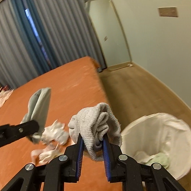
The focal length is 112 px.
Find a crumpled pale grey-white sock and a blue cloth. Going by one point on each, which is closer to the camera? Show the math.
Crumpled pale grey-white sock: at (94, 121), depth ≈ 10.2 cm
Blue cloth: at (38, 103), depth ≈ 16.3 cm
Comparison: 10.2 < 16.3
Closer: crumpled pale grey-white sock
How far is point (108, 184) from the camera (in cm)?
27.6
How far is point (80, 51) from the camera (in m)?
1.838
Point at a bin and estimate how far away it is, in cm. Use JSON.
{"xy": [164, 137], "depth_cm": 37.8}
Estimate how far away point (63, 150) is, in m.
0.420
